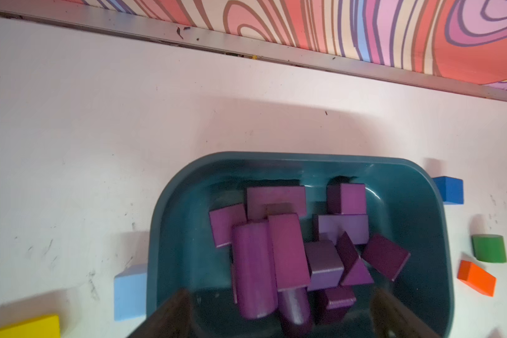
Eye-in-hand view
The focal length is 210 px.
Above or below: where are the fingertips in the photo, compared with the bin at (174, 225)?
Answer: below
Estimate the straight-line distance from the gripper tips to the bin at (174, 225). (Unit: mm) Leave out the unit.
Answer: 104
